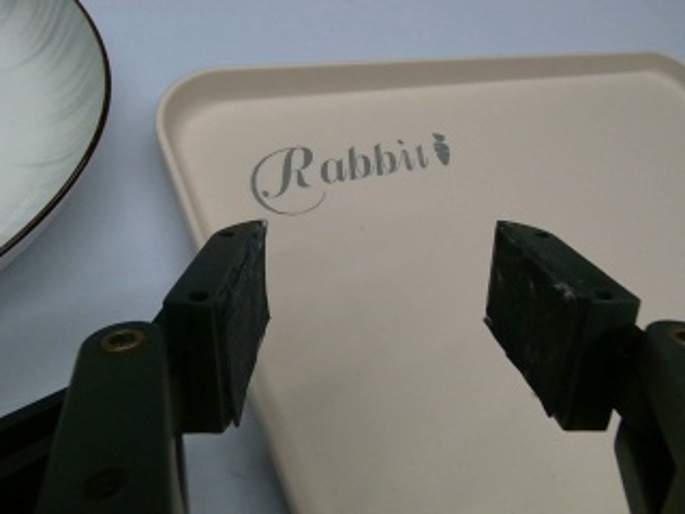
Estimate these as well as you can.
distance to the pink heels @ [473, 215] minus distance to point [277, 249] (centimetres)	No pink heels in view
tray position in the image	[493, 138]
